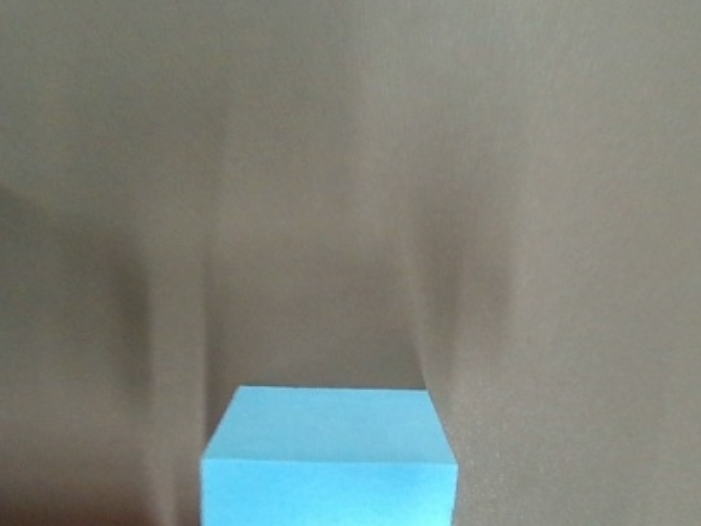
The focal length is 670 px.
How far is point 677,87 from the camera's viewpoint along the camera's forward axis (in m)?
0.199

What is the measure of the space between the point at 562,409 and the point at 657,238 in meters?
0.060

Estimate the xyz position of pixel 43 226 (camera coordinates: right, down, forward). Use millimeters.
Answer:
(-91, -10, 201)

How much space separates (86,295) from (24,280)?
0.062 feet

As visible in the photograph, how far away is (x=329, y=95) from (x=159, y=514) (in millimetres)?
141

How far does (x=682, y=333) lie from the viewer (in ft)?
0.673

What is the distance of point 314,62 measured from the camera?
198 mm

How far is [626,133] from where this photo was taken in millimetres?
200

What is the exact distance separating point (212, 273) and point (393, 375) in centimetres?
6.3

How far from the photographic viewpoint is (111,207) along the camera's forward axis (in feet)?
0.659

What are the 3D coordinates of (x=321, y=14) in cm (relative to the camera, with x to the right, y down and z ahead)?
(-0.8, -7.0, 19.7)

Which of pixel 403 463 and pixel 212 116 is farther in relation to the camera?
pixel 212 116

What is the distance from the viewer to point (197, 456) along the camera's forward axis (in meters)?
0.208

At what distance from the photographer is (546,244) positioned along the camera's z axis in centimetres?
20.3

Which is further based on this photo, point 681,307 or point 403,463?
point 681,307

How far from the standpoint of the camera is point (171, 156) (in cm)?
20.0
